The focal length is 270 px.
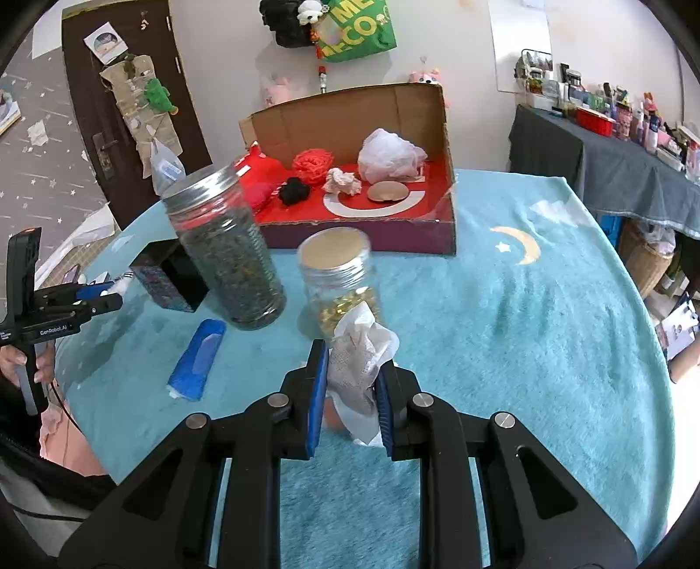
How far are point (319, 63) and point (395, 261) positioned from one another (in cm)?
129.8

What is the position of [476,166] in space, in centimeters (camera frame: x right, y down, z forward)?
(64.3, -56.3, 115.5)

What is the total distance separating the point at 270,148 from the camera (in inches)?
18.66

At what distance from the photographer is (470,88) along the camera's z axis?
0.899 metres

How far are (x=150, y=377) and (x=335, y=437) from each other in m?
0.181

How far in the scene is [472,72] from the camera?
84.1 centimetres

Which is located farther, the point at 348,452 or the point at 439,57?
the point at 439,57

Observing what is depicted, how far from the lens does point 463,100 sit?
37.46 inches

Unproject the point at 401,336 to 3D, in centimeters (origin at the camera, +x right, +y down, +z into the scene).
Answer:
(3.8, 4.0, 18.4)

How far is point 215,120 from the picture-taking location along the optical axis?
1360 millimetres

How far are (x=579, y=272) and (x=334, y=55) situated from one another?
117.7 centimetres

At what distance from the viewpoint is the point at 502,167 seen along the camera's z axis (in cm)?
110.4

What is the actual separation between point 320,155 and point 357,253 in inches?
12.71

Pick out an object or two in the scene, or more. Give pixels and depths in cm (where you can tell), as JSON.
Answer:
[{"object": "crumpled white tissue", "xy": [361, 355], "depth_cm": 10.4}, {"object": "blue cloth roll", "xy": [197, 359], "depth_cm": 18.0}, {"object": "red floor", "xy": [363, 210]}]

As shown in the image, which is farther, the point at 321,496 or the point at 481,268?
the point at 481,268

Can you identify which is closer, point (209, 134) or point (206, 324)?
point (206, 324)

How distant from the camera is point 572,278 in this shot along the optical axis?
0.184 meters

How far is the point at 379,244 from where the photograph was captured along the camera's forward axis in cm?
24.9
